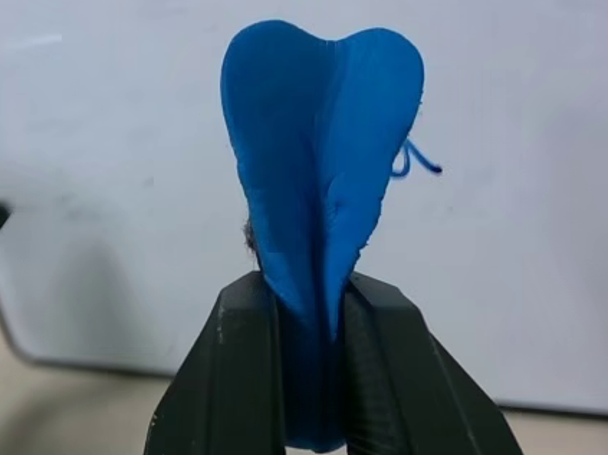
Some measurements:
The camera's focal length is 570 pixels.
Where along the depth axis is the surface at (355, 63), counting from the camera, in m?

0.097

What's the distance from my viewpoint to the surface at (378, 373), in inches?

2.7

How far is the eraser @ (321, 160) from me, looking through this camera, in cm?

9.2

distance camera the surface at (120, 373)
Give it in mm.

254

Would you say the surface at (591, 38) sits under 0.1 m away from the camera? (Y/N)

N

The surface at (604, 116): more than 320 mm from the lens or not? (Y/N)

N

